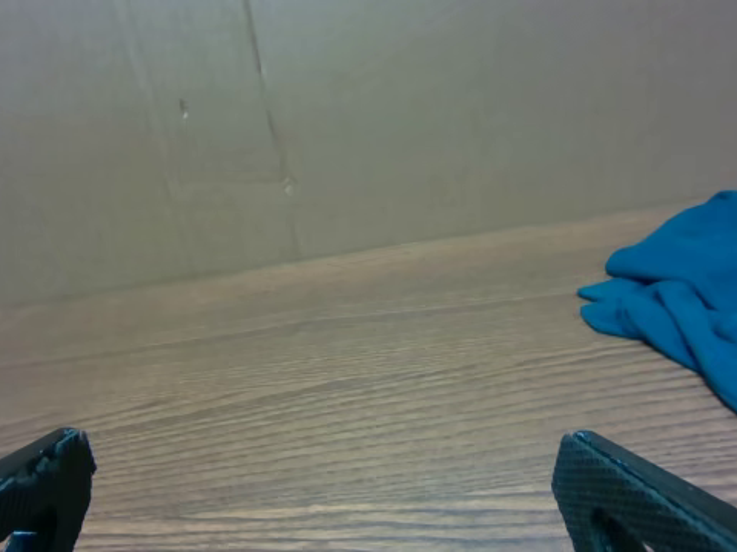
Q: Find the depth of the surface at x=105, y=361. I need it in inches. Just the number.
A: 19.4
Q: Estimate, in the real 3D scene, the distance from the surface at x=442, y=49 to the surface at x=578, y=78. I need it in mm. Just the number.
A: 151
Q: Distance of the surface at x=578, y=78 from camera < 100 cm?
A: Yes.
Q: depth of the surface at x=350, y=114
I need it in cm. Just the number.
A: 57.2
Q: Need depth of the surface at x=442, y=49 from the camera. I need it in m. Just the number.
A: 0.547
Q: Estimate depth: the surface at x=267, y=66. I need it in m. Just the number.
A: 0.547
